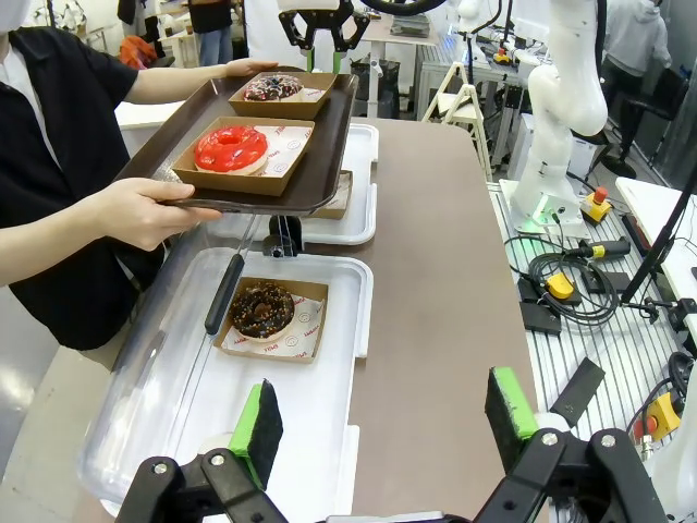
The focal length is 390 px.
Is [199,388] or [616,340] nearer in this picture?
[199,388]

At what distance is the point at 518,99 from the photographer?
7.075 ft

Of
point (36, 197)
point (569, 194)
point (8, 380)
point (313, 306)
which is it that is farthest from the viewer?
point (8, 380)

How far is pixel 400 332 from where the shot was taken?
0.601m

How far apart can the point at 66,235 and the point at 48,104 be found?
23.8cm

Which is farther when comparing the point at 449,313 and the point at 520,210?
the point at 520,210

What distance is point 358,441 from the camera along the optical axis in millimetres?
458

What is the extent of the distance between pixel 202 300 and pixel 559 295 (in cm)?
76.0

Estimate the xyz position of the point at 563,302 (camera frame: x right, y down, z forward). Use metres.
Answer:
(0.525, 0.076, 0.824)

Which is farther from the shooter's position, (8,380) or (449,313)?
(8,380)

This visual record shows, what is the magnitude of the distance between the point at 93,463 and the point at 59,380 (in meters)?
1.373

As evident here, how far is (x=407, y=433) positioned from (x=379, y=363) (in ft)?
0.372

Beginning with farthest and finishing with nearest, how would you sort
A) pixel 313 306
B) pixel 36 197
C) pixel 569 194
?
pixel 569 194 → pixel 313 306 → pixel 36 197

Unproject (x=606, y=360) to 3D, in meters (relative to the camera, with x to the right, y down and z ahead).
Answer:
(0.593, 0.201, 0.726)

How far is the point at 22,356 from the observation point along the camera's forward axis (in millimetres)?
1370

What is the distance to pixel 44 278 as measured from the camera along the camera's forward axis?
46.9 cm

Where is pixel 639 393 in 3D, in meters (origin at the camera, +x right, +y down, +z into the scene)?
(0.651, 0.269, 0.652)

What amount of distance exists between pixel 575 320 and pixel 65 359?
1.907 metres

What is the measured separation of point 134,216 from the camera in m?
0.354

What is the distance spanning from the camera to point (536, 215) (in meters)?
0.973

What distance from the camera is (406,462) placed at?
44.5 cm

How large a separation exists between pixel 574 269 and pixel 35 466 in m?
1.955

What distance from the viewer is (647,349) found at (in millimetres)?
729
